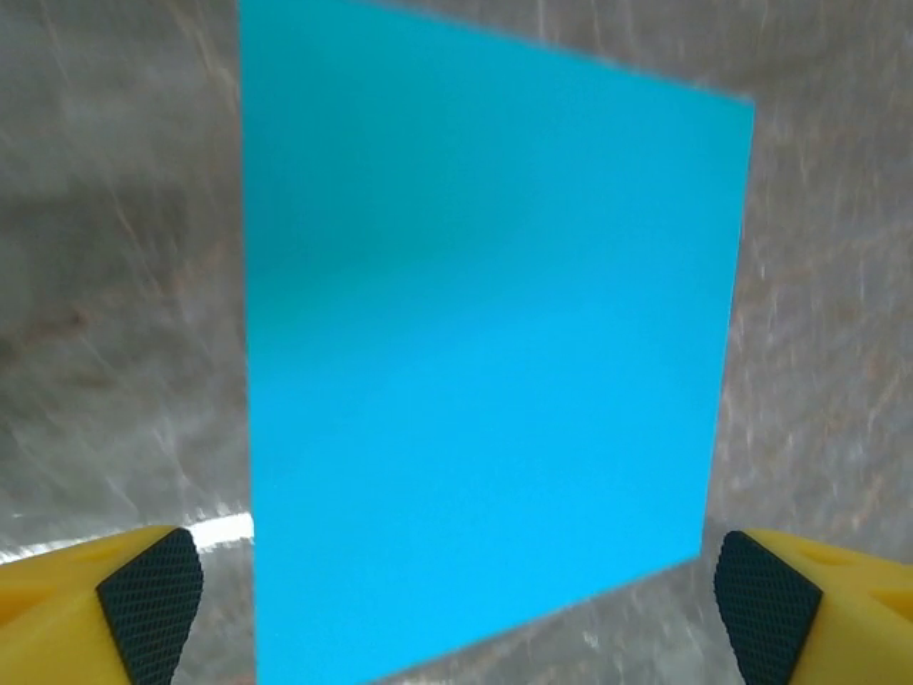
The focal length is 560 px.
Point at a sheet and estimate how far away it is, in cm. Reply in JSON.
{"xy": [487, 357], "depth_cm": 17.1}
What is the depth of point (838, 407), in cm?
29.0
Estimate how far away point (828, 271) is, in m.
0.26
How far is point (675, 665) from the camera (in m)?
0.26
